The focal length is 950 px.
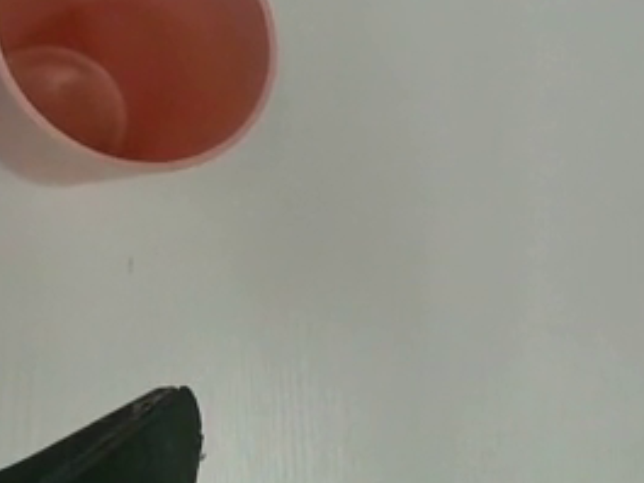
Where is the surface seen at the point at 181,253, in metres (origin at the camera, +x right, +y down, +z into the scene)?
(-0.060, 0.006, 0.428)

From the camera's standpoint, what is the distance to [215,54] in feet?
1.128

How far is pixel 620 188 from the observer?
0.544 metres

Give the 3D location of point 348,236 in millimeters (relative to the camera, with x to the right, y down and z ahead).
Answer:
(14, -2, 464)

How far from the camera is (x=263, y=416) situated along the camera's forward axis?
436 mm

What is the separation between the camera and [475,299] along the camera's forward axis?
0.491 meters

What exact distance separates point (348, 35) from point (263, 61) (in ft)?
0.550

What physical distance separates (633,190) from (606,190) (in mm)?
21

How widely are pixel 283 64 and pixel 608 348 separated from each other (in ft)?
0.793

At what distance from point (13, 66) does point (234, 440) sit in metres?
0.181

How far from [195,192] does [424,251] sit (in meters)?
0.120

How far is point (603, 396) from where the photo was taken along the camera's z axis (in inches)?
20.54

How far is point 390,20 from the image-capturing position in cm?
48.7

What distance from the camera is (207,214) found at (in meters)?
0.435

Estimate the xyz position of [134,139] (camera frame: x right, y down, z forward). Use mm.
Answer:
(-76, -42, 413)

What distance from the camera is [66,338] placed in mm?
404

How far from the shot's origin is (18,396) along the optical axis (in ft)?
1.294

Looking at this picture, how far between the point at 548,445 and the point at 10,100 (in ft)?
1.093
